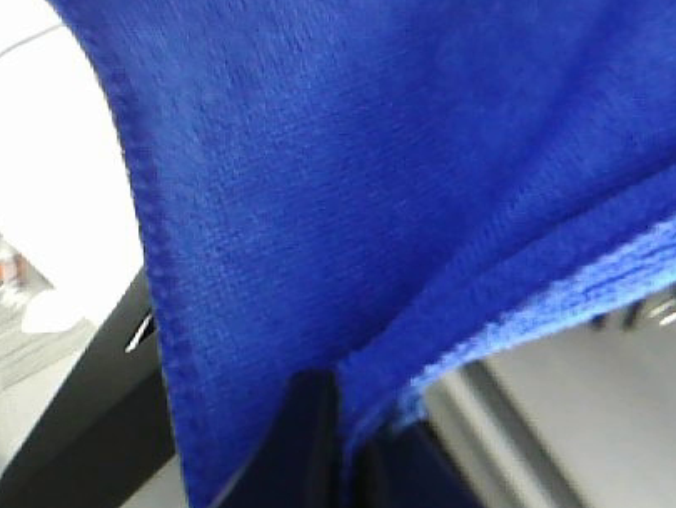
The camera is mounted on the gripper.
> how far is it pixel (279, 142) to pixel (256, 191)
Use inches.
0.4 in
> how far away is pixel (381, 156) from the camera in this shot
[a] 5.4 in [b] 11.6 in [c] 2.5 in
a
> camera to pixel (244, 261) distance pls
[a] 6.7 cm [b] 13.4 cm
b
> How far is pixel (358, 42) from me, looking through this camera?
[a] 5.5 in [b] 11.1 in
a
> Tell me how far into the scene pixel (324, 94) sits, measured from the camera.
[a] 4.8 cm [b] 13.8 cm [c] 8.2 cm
b
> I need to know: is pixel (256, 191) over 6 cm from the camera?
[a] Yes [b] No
a
